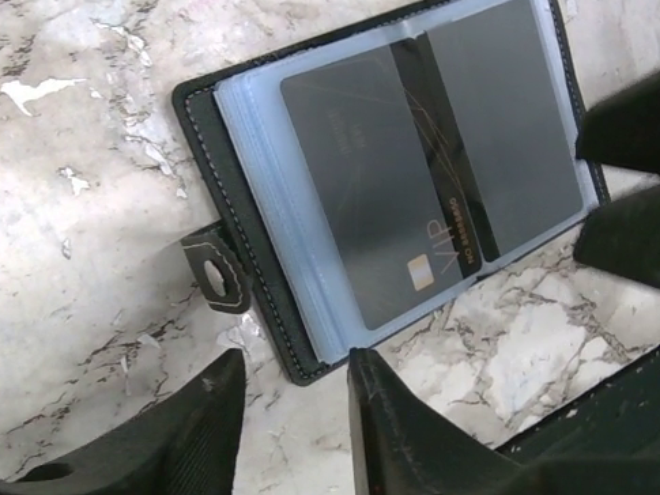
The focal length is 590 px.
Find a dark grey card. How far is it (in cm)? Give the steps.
Location: (346, 99)
Opposite edges: (334, 64), (415, 306)
Apparent span = √((415 − 334)² + (306 − 64)²) = 255 px
Real span ≈ 8.5 cm
Distance = focal length × real span / apparent span = 590 × 8.5 / 255 = 19.7 cm
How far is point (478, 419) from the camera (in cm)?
24.1
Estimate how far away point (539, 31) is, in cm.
22.3
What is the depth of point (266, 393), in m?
0.198
